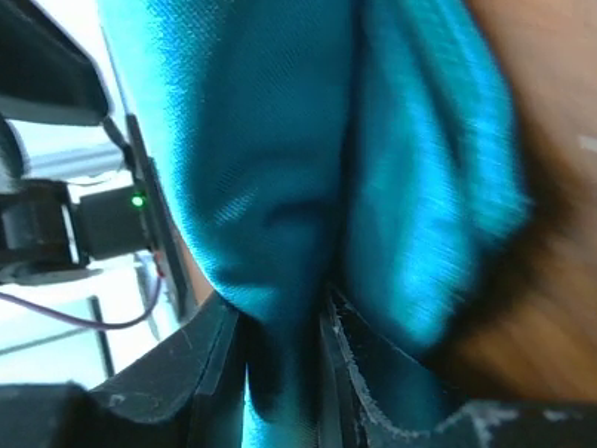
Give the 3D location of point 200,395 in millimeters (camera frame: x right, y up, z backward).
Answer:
(-13, -22, -75)

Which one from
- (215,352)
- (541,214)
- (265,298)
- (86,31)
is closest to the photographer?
(541,214)

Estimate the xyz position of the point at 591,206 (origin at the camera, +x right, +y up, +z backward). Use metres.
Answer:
(0.032, 0.002, -0.065)

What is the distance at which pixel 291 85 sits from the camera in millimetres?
98

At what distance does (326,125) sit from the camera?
10.6cm

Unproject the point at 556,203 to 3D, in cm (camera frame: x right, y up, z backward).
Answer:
(3.1, 0.2, -7.0)

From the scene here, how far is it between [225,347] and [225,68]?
0.045 m

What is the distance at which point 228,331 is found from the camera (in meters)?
0.103

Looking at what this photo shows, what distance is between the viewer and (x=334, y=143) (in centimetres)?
10.9

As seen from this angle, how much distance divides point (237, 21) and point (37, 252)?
1.431 feet

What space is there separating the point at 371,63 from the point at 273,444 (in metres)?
0.088

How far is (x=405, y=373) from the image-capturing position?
8.5cm

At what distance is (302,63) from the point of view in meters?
0.096

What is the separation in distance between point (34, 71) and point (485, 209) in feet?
0.280

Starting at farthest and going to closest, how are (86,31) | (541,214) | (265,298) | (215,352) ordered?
(86,31) → (265,298) → (215,352) → (541,214)

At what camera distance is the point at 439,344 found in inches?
4.13

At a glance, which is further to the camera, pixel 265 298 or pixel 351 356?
pixel 265 298

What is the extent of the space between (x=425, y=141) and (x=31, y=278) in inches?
18.36

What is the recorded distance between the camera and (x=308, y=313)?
0.412 ft

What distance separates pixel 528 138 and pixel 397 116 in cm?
2.7

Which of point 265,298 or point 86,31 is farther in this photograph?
point 86,31

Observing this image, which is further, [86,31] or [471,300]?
[86,31]

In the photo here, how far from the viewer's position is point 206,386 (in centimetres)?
7.9
